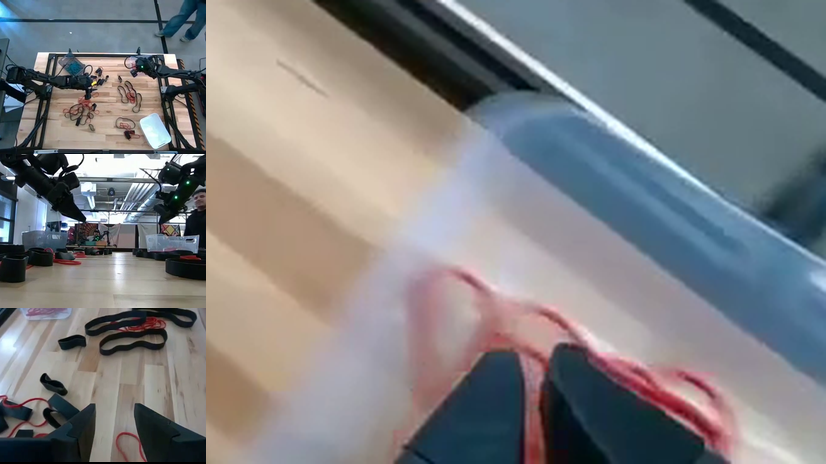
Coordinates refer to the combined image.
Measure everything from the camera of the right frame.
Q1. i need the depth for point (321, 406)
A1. 22.2 centimetres

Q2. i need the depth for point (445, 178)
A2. 27.3 centimetres

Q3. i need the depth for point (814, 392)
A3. 27.8 centimetres

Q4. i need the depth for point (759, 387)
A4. 27.3 centimetres

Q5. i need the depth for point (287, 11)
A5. 28.6 centimetres

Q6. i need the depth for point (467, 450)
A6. 7.2 centimetres

